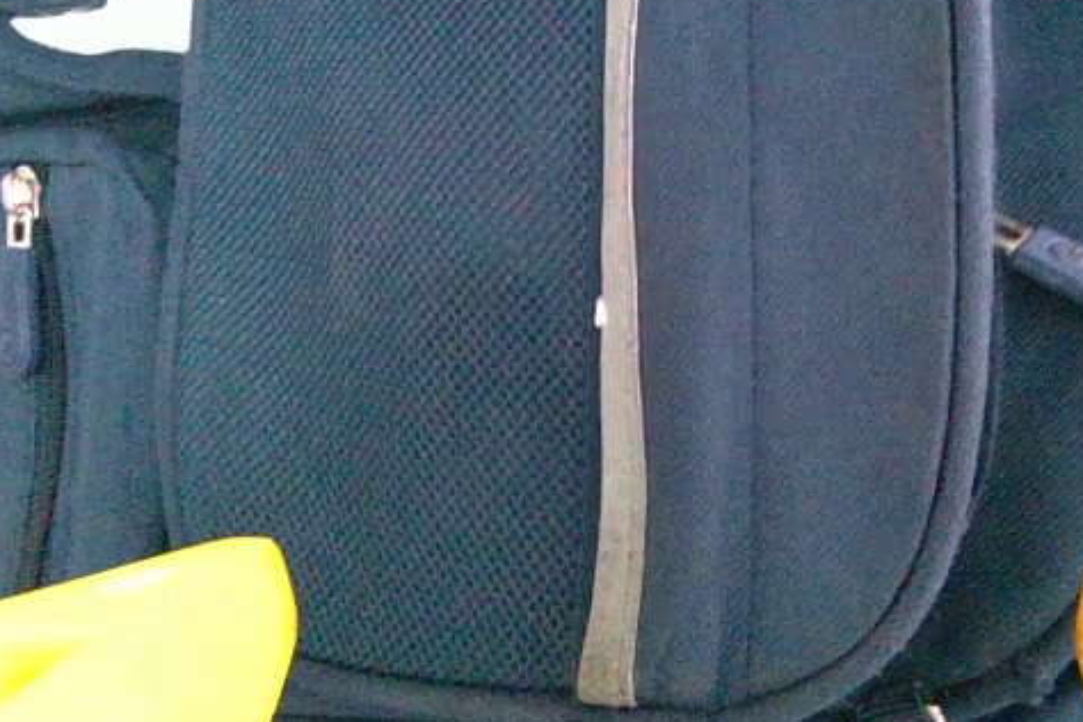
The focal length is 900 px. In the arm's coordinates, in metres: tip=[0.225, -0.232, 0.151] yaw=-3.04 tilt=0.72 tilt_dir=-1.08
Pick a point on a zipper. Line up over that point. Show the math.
Zipper: at (30, 348)
Going straight down, the gripper lands at: (768, 553)
Offset right in the picture ≈ -0.174 m
Offset up in the picture ≈ 0.036 m
Picture right, in the arm's axes = (cos(yaw), sin(yaw)) = (cos(-3.04), sin(-3.04)) = (-0.995, -0.101)
Picture up, in the arm's axes = (-sin(yaw), cos(yaw)) = (0.101, -0.995)
Move = offset right × picture right + offset up × picture up = -0.174 × (-0.995, -0.101) + 0.036 × (0.101, -0.995) = (0.177, -0.018) m
Target = tip + move = (0.225, -0.232) + (0.177, -0.018) = (0.402, -0.250) m
Distance to move = √(0.177² + (-0.018)²) = 0.178 m
Lined up before the move (within 0.02 m)? 0.178 ≥ 0.02, so no
